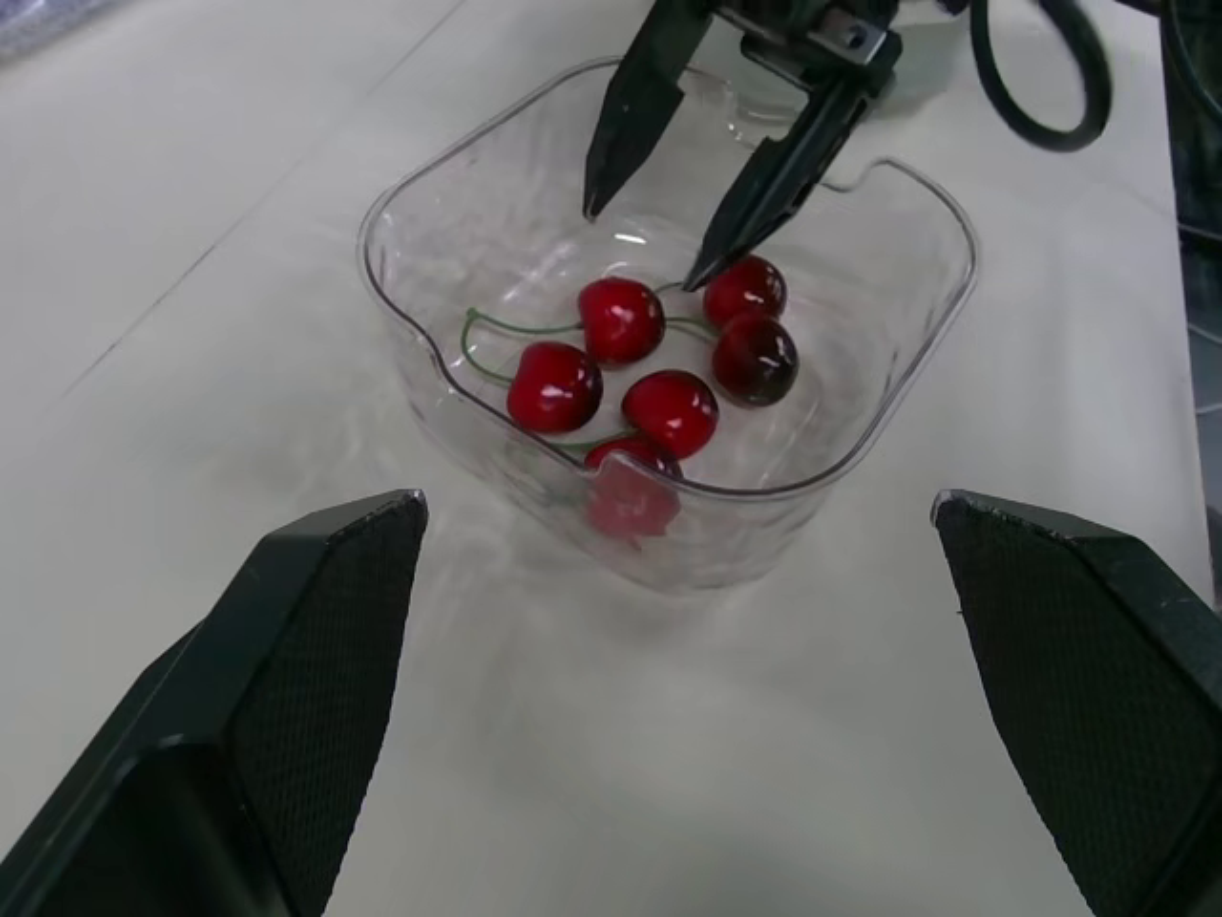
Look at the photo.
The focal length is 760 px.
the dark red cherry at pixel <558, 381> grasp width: 30 mm
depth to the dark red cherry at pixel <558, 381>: 253 mm
